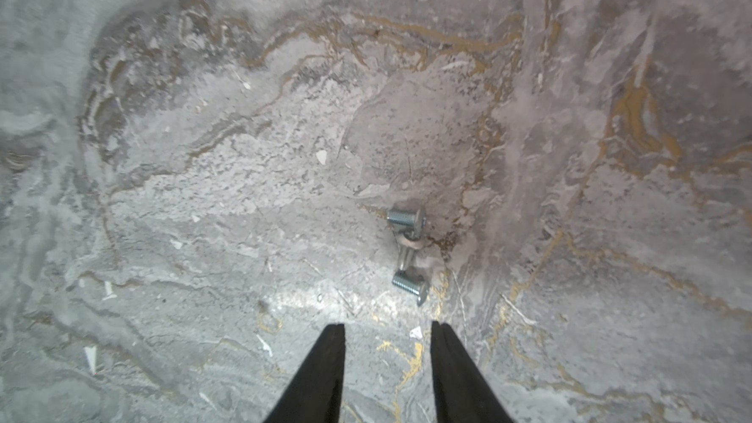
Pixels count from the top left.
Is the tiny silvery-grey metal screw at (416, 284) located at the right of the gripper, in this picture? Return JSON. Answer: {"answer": true}
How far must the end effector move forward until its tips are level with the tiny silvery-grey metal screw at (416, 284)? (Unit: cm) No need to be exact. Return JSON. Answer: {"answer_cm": 3}
